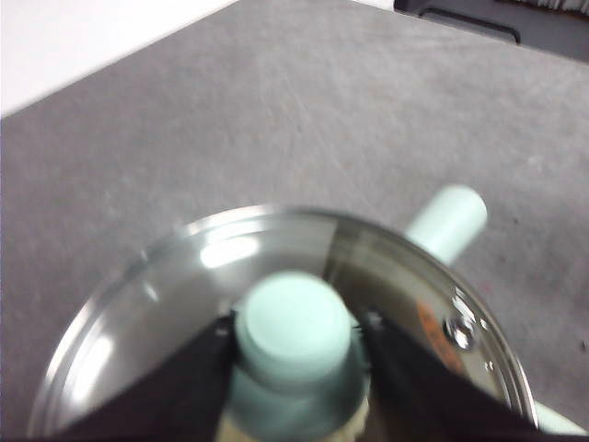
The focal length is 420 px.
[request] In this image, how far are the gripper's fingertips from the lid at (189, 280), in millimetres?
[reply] roughly 72 millimetres
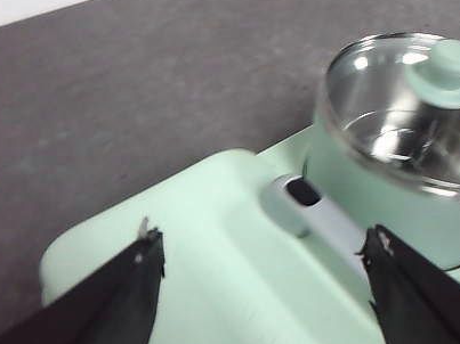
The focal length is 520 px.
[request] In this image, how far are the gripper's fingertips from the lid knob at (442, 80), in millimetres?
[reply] roughly 247 millimetres
